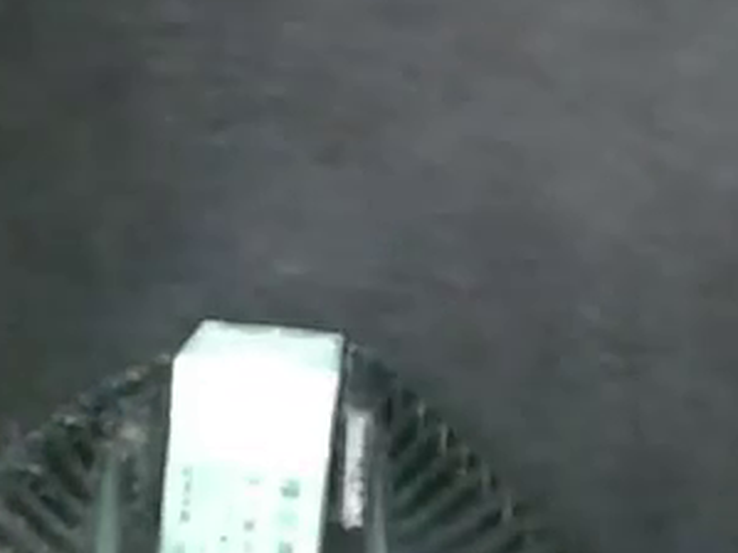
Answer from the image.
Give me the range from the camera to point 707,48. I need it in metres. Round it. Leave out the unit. 0.13
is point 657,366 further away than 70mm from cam yes
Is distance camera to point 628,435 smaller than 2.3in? no
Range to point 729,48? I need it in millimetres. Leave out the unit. 125
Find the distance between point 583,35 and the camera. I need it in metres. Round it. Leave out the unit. 0.12
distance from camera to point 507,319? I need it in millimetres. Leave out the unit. 132
